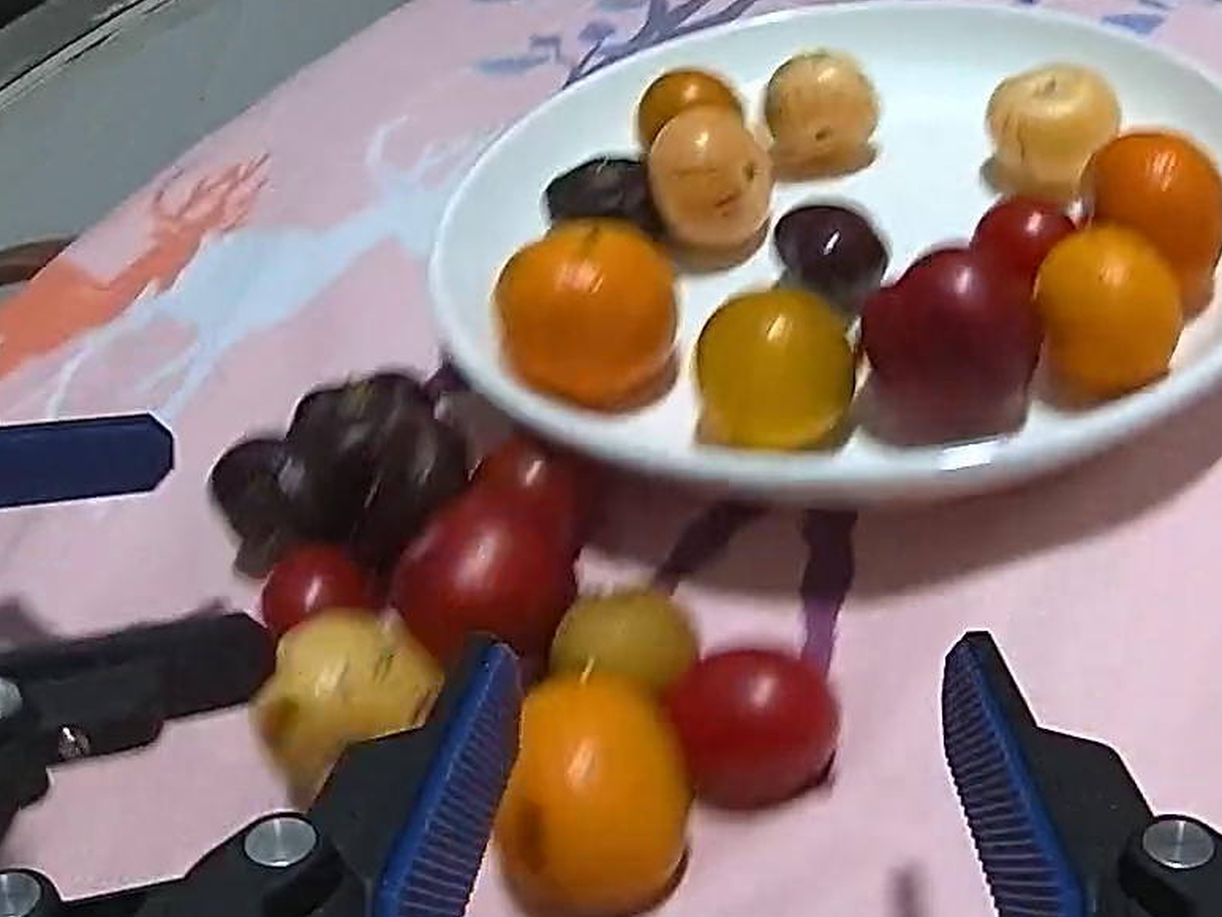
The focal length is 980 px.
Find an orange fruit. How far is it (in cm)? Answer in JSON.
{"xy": [584, 305], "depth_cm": 23.0}
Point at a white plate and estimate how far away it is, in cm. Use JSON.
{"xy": [935, 62], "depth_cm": 35.5}
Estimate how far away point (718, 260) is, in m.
0.30
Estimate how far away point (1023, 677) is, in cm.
18.0
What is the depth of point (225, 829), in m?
0.18
